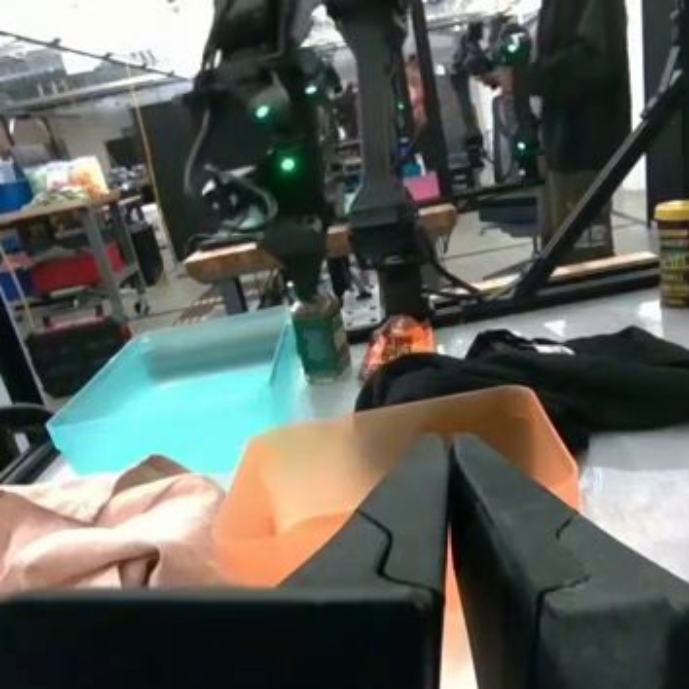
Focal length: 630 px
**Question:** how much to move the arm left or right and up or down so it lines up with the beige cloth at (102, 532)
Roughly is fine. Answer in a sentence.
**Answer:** For a straight-on approach to the beige cloth at (102, 532), shift the end effector 7 inches to the left and 7 inches down.

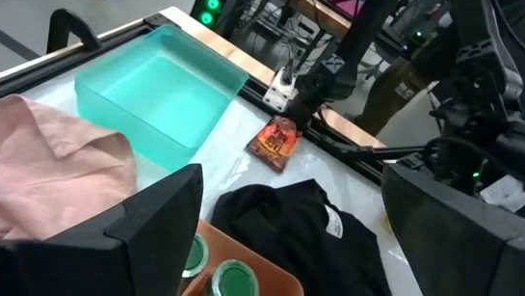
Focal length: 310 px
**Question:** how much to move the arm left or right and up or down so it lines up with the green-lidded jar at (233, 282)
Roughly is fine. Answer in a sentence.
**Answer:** For a straight-on approach to the green-lidded jar at (233, 282), shift the end effector 2 inches to the left and 6 inches down.

